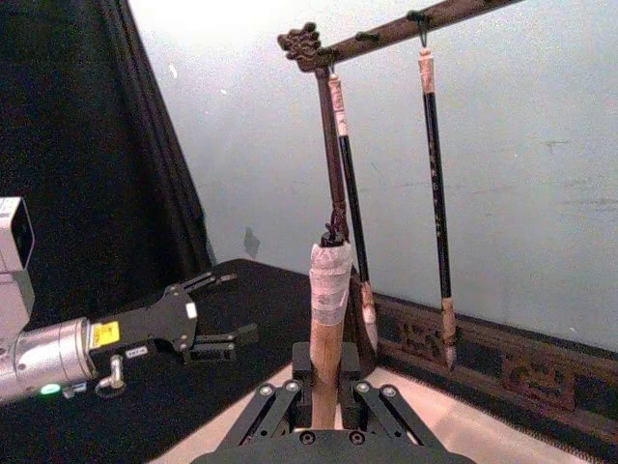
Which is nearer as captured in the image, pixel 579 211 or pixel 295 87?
pixel 579 211

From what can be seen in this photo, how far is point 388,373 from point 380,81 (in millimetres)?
353

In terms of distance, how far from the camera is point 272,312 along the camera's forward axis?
0.613m

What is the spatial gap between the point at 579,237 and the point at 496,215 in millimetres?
83

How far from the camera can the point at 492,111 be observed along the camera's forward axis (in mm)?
398

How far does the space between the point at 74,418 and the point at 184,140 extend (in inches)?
24.87

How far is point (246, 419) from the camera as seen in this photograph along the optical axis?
0.117m

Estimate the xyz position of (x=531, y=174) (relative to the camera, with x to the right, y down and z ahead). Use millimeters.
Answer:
(234, -60, 392)

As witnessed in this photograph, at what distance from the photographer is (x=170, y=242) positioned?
96.4cm

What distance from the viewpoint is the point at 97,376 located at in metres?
0.348

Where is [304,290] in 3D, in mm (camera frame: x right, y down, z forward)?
(-4, 101, 665)

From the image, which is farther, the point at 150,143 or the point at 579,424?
the point at 150,143

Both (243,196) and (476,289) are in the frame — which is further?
(243,196)

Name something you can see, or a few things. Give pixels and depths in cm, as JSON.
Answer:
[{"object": "taped handle", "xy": [329, 309], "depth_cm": 13.1}]

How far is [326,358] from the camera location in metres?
0.141

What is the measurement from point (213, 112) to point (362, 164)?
0.385m

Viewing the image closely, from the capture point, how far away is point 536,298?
434 mm

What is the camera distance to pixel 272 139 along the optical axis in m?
0.677
